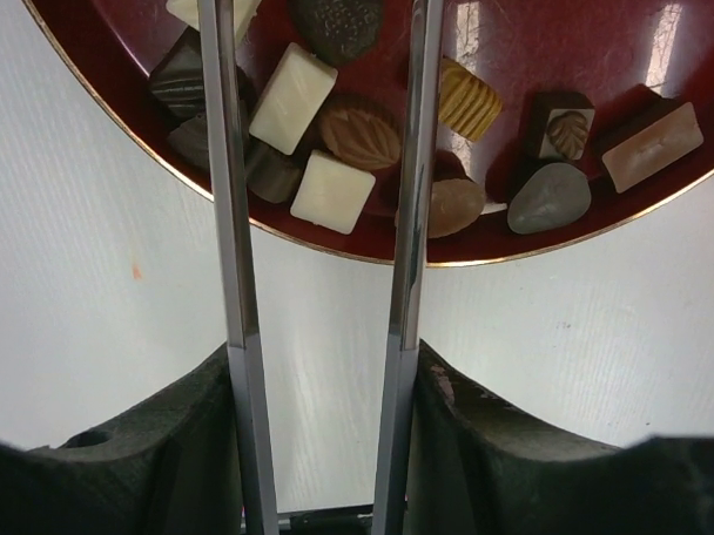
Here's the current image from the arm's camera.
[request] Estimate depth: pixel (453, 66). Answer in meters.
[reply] Approximately 0.177 meters.
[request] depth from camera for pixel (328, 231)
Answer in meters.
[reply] Around 0.208 meters.
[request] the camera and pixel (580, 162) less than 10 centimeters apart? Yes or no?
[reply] No.
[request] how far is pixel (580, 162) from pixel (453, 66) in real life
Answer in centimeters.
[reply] roughly 7.4 centimeters
